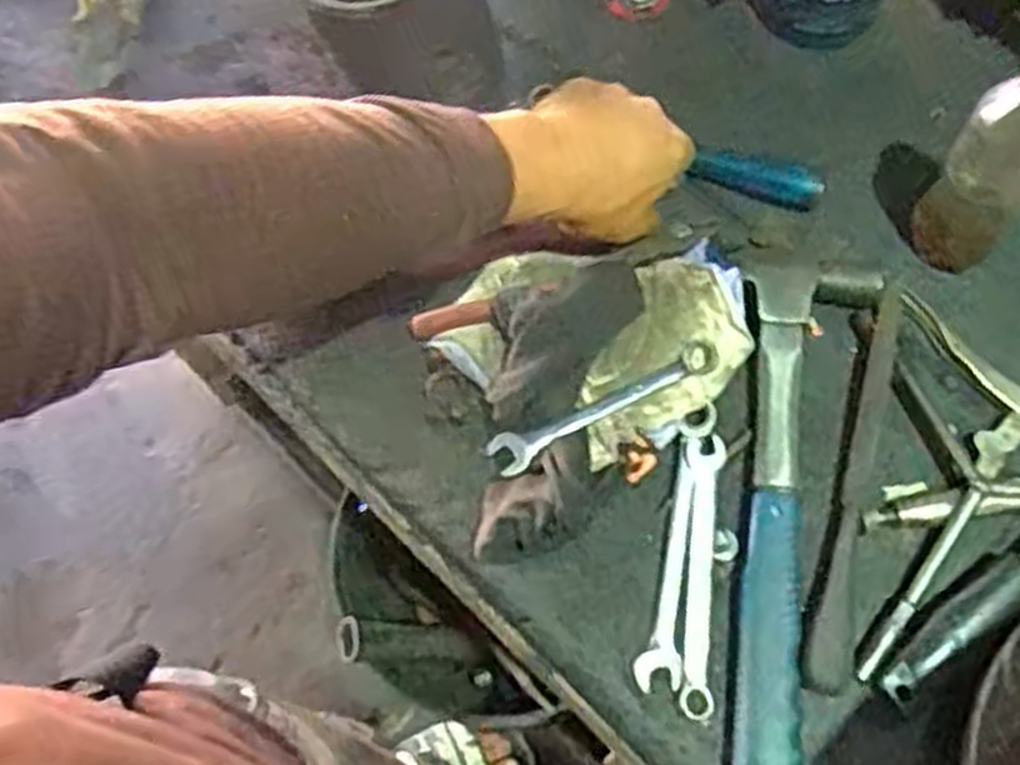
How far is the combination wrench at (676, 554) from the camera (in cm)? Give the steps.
Edges: (702, 415), (676, 698)
Actual span parallel to the image plane ≈ 16.7 cm
Span in pixels = √((702 − 676)² + (698 − 415)²) = 284 px
Focal length ≈ 1000 px
Depth = focal length × actual span / span in pixels = 1000 × 16.7 / 284 = 58.8 cm
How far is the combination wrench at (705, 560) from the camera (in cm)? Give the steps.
Edges: (706, 432), (701, 722)
Actual span parallel to the image plane ≈ 16.9 cm
Span in pixels = √((706 − 701)² + (722 − 432)²) = 290 px
Depth = focal length × actual span / span in pixels = 1000 × 16.9 / 290 = 58.3 cm
